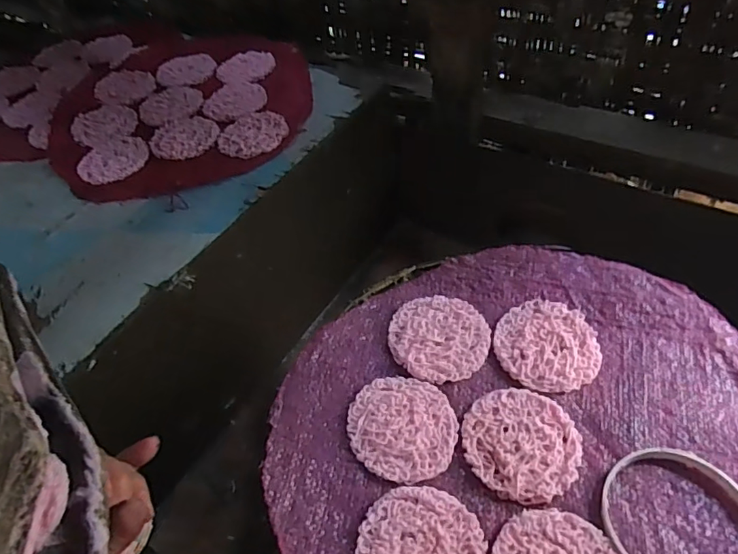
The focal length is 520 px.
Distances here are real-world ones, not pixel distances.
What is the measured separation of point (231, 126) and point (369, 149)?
16.8 centimetres

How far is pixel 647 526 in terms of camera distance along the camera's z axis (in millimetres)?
335

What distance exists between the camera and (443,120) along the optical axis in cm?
70.4

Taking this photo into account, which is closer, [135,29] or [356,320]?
[356,320]

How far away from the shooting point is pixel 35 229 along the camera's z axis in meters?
0.537

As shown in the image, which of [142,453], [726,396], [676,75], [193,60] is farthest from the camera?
[193,60]

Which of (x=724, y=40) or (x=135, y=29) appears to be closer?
(x=724, y=40)

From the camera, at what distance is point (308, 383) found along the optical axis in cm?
41.0

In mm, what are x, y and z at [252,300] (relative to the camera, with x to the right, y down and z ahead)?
(-127, 25, 562)

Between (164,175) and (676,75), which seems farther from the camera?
(676,75)

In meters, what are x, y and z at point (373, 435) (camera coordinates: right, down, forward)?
(0.003, 0.116, 0.381)

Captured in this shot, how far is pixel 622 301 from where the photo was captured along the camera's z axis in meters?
0.434

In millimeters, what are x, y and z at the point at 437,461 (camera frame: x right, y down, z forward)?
(48, 130, 371)

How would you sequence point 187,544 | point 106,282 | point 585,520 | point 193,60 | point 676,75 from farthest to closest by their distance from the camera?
point 193,60, point 676,75, point 187,544, point 106,282, point 585,520

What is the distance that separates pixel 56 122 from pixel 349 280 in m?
0.421

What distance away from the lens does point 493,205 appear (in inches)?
29.03

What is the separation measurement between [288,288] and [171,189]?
16.9cm

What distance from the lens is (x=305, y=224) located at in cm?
60.3

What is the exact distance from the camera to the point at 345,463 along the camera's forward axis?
37.6 cm

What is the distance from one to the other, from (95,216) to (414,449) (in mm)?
408

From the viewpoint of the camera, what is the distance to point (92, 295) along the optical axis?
1.558ft

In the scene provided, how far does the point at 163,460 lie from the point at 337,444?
0.253 meters

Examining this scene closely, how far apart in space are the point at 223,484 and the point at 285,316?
0.199 m
